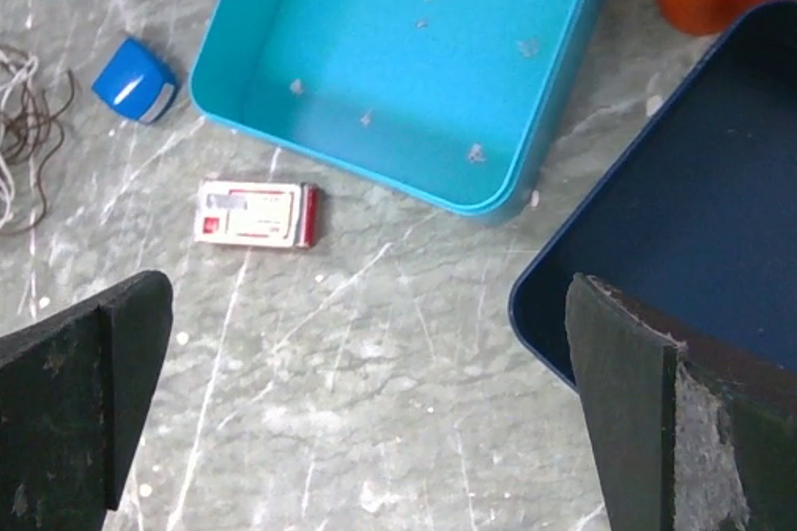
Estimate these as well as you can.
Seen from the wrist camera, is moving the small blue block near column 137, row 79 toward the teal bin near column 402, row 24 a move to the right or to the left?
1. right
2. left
1
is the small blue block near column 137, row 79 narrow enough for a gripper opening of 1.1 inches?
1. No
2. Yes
1
